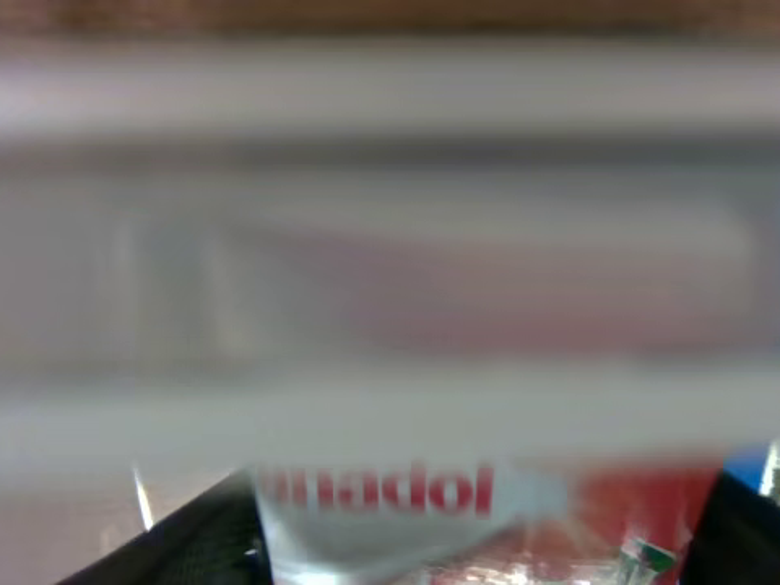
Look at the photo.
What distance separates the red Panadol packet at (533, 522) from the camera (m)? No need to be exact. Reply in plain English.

The distance between the lens and the red Panadol packet at (533, 522) is 0.07 metres.

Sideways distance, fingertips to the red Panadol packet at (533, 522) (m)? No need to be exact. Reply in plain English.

The off-center distance of the red Panadol packet at (533, 522) from the gripper centerline is 0.01 metres right.

